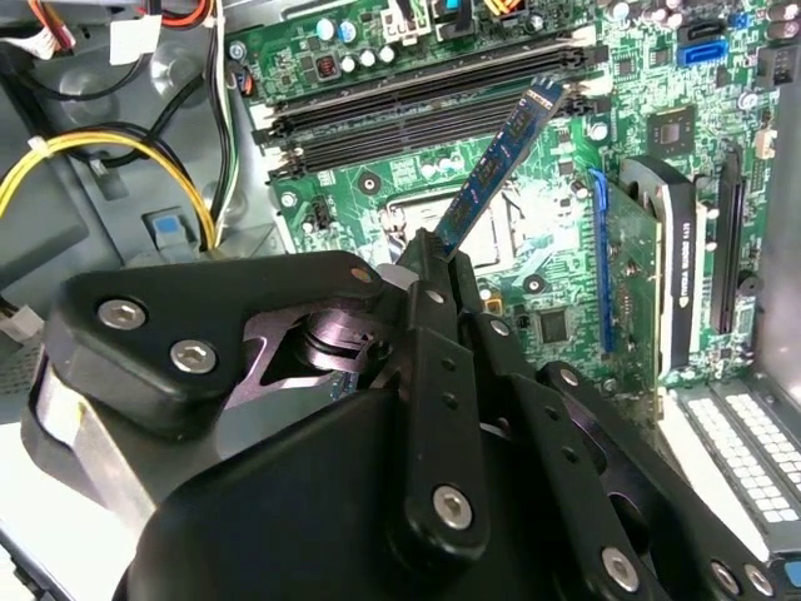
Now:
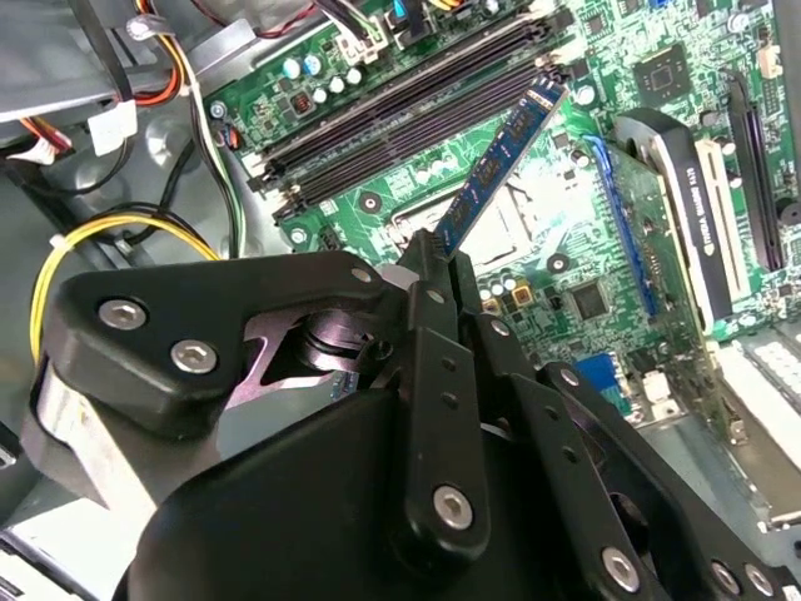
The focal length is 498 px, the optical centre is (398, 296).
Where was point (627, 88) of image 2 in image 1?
[638, 134]
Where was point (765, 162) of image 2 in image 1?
[739, 233]
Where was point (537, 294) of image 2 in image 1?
[507, 310]
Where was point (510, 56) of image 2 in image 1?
[539, 76]
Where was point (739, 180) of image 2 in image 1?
[713, 245]
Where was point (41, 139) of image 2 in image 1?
[46, 30]
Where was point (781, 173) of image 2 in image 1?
[749, 247]
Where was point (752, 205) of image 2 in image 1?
[719, 271]
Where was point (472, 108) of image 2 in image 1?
[491, 116]
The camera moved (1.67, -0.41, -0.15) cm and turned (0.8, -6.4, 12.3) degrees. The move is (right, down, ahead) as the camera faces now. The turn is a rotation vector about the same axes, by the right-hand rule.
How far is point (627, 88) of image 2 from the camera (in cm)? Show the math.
In image 1: (638, 134)
Lens distortion: small
Corrected for the turn = (638, 134) rotated by (-0.8, 6.4, -12.3) degrees = (666, 76)
Disparity in x = 666 - 627 = 39 px
Pixels from centre = 666 - 398 = 268 px
Depth = (focal length · move right - pixels from centre · move ahead) / disparity = (498 · 1.67 - 268 · (-0.15)) / 39 = (831.66 - (-40.2)) / 39 = 871.86 / 39 = 22.4 cm
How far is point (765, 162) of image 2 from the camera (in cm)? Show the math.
In image 1: (739, 233)
Lens distortion: small
Corrected for the turn = (739, 233) rotated by (-0.8, 6.4, -12.3) degrees = (803, 151)
Disparity in x = 803 - 765 = 38 px
Pixels from centre = 803 - 398 = 405 px
Depth = (focal length · move right - pixels from centre · move ahead) / disparity = (498 · 1.67 - 405 · (-0.15)) / 38 = (831.66 - (-60.75)) / 38 = 892.41 / 38 = 23.5 cm
